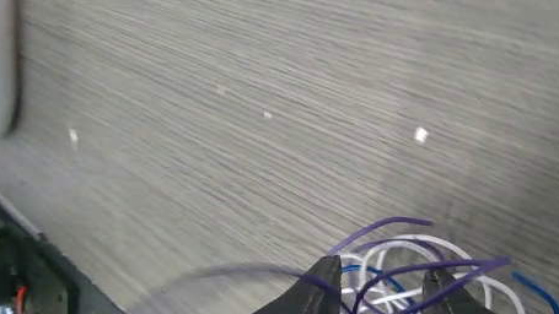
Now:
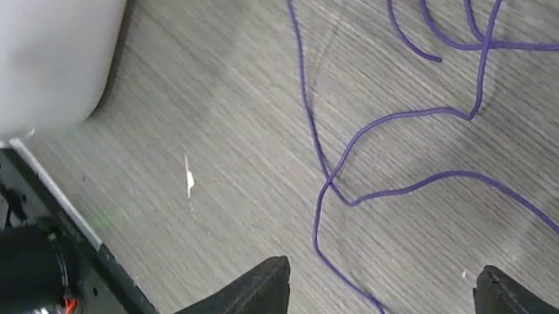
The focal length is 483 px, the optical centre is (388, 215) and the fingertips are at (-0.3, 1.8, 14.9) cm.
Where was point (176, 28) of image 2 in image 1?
[41, 21]
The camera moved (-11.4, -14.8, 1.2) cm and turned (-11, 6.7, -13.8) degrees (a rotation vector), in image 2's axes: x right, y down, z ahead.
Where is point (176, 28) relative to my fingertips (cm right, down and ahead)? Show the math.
Match in image 1: (41, 21)
Lens distortion: small
Corrected for the turn = (41, 21) rotated by (11, -6.7, 13.8) degrees = (-23, -233)
Parallax in y = -233 - 28 = -261 px
Pixels from centre = -233 - 215 = -448 px
Depth = (focal length * move down - pixels from centre * move ahead) / parallax = (483 * (-14.8) - (-448) * 1.2) / (-261) = (-7148.4 - (-537.6)) / (-261) = -6610.8 / (-261) = 25.3 cm
Right of the camera ≈ -11.3 cm
Down from the camera ≈ -9.9 cm
Offset = (right, down, depth) - fingertips = (-11.3, -9.9, 25.3) - (-0.3, 1.8, 14.9) = (-11.0, -11.7, 10.4) cm
Between the fingers? no
